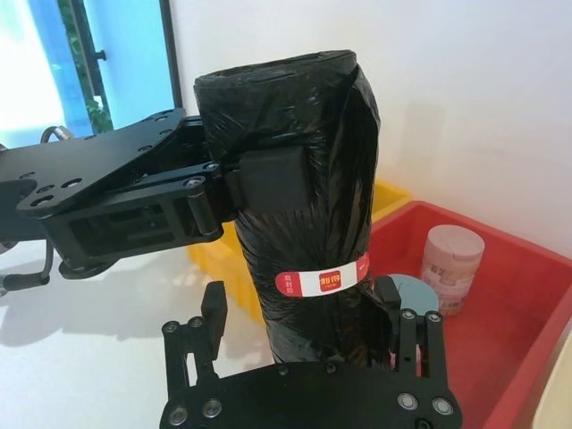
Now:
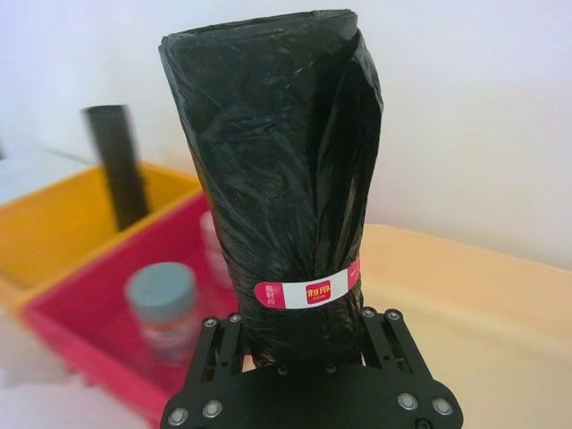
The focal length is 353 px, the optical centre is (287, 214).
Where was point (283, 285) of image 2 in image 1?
moved
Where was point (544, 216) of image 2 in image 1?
out of view
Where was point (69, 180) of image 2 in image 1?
hidden
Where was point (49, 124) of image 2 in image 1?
hidden
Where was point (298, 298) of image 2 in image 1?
moved
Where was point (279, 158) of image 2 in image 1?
moved
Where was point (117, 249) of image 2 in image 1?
hidden
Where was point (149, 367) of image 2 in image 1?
hidden
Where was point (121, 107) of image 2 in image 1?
hidden
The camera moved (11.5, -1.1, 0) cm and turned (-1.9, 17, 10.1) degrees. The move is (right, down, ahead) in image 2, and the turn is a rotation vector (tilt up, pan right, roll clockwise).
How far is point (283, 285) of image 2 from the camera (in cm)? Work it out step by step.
Same point in image 1: it moved, so can't triangulate
Depth by eye ≈ 10.5 cm
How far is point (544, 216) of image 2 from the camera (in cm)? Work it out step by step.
Same point in image 1: out of view, so can't triangulate
Depth by eye ≈ 31.7 cm
